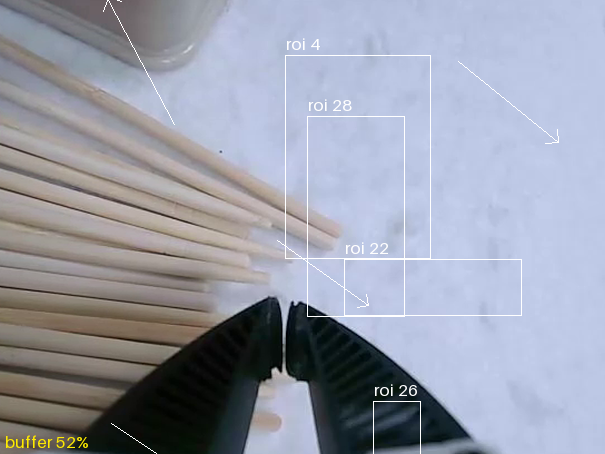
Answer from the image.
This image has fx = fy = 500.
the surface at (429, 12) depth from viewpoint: 25 cm.
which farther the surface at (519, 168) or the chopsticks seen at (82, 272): The surface at (519, 168).
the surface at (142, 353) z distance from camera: 16 cm.
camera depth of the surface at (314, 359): 11 cm.
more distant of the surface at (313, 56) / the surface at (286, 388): The surface at (313, 56).
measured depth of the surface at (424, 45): 24 cm.
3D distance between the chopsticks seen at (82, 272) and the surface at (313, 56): 13 cm.
